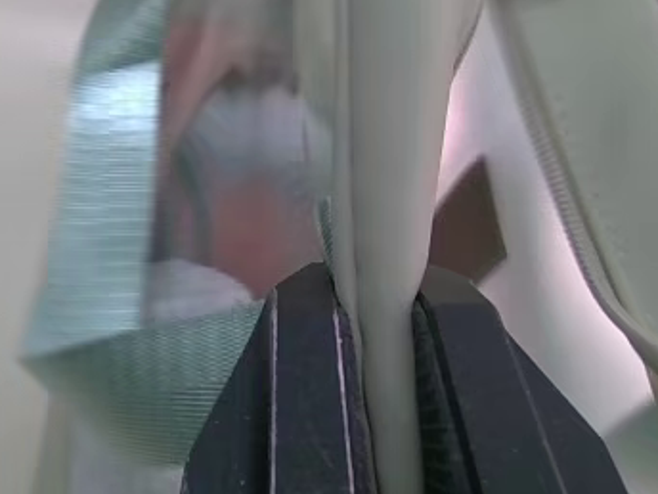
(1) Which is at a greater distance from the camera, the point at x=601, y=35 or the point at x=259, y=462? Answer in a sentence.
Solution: The point at x=601, y=35 is further.
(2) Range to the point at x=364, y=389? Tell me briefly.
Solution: 2.9 inches or so.
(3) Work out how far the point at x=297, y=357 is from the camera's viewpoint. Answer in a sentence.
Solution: It's about 2.7 inches away.
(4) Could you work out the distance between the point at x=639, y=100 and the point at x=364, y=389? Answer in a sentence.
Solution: It's about 3.3 inches.
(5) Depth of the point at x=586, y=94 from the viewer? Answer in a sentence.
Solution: The point at x=586, y=94 sits about 5.3 inches away.
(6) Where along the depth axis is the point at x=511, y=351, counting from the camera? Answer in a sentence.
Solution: The point at x=511, y=351 sits about 2.8 inches away.
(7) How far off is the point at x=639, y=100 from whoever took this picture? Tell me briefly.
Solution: About 5.2 inches.
